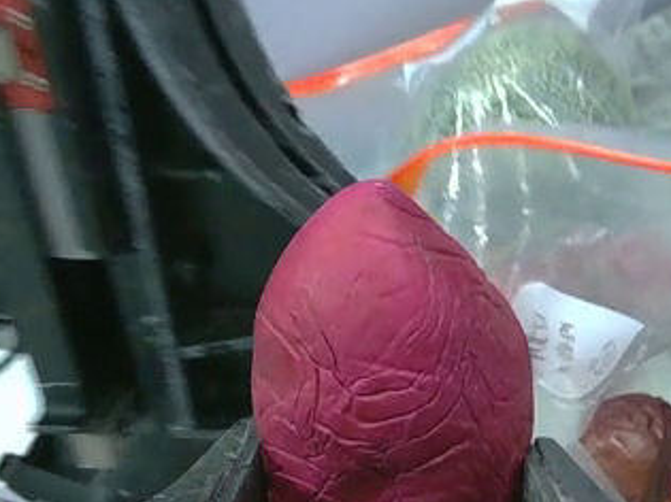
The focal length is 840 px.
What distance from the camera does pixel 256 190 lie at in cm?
17.7

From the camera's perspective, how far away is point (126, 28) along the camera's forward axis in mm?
160

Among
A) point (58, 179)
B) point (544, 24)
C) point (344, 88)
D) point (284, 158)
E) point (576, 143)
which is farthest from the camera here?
point (344, 88)

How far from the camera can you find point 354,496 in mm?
122

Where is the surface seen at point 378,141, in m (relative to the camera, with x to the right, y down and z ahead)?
(0.028, -0.068, 0.543)

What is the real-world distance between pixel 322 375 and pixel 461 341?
2.1cm

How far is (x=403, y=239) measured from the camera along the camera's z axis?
120 millimetres

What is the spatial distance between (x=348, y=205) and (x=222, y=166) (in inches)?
2.18

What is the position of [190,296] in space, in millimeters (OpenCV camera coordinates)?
(-30, 10, 183)

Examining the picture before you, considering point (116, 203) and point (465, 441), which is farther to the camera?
point (116, 203)

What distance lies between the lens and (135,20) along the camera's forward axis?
0.526 feet

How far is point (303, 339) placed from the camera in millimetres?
122

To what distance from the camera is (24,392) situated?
1.237ft

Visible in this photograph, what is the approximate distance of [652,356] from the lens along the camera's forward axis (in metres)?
0.408

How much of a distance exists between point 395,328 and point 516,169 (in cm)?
30.7

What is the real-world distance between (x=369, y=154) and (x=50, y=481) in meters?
0.293

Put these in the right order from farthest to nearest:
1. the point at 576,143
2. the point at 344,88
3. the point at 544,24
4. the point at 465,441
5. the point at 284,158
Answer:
the point at 344,88 > the point at 544,24 > the point at 576,143 > the point at 284,158 > the point at 465,441

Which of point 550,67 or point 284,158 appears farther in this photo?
point 550,67

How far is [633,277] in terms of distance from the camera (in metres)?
0.409

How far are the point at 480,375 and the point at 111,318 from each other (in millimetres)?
94

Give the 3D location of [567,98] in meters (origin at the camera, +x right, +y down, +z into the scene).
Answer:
(0.113, -0.074, 0.407)

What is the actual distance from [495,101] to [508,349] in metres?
0.308

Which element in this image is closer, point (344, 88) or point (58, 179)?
point (58, 179)
